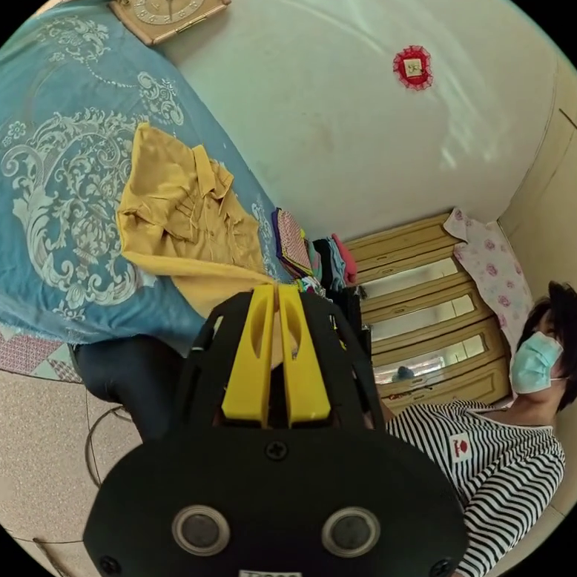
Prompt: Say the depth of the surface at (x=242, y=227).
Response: 3.5 ft.

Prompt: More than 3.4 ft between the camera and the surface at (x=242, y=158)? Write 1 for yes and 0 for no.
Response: 1

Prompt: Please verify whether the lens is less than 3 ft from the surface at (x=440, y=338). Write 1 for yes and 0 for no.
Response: 0

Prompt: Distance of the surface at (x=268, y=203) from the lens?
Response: 5.7 ft.

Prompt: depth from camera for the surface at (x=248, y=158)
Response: 4.7 ft.

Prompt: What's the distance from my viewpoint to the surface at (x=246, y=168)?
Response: 4.6 ft.

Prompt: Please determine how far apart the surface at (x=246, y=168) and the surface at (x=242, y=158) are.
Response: 0.3 ft.

